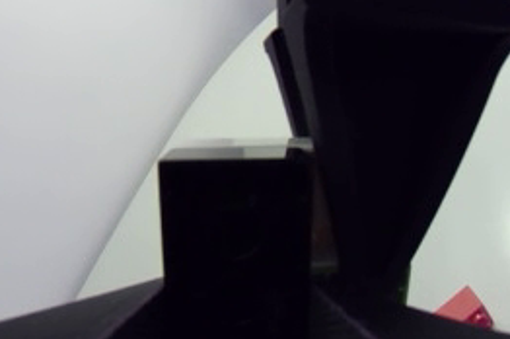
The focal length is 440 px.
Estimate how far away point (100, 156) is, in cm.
75.5
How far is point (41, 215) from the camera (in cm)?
67.8
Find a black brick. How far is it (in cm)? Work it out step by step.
Pixel: (238, 242)
Edges: (166, 281), (306, 277)
Apparent size = sqrt((306 - 166)**2 + (281 - 277)**2) = 140 px
Real size ~ 2.9 cm
Distance from the camera = focal length * real size / apparent size = 440 * 2.9 / 140 = 9.1 cm
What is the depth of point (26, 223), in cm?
66.1
